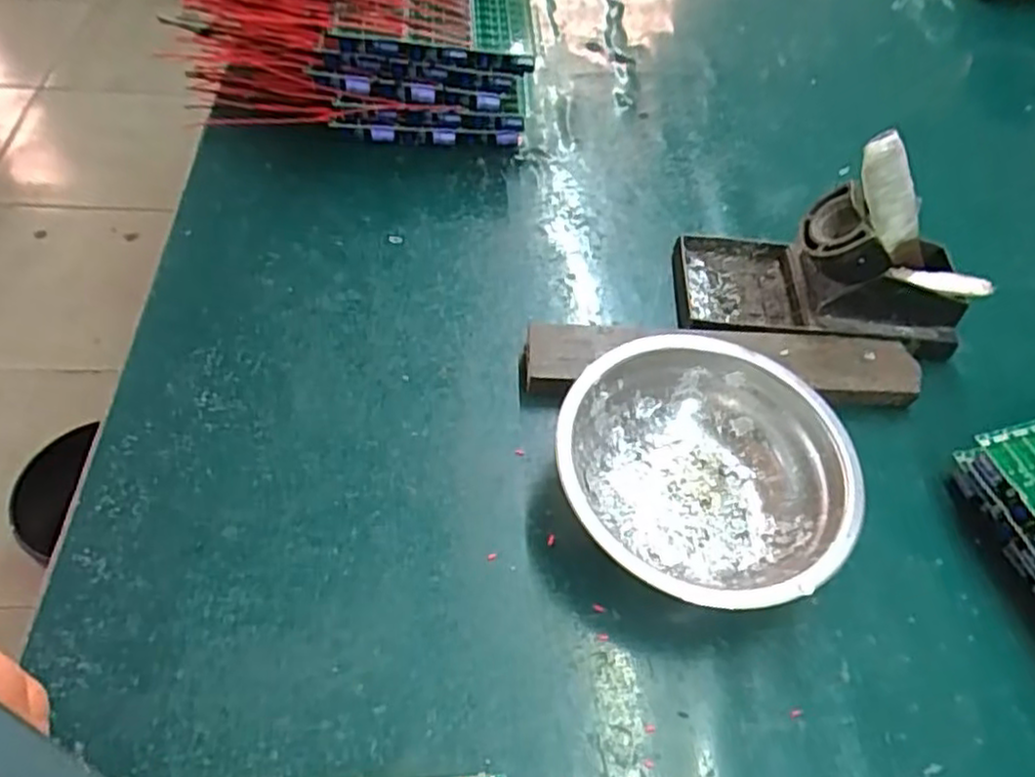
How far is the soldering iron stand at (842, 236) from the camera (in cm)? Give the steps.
Endpoints: (673, 288), (994, 290)
Physical size ≈ 17.1 cm
Apparent size = √((994 - 673)² + (290 - 288)²) = 321 px
Focal length ≈ 730 px
Depth = focal length · physical size / apparent size = 730 · 17.1 / 321 = 38.9 cm
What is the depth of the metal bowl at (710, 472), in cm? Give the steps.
Endpoints: (555, 466), (861, 466)
Physical size ≈ 13.7 cm
Apparent size = 861 - 555 = 306 px
Depth = focal length · physical size / apparent size = 730 · 13.7 / 306 = 32.7 cm
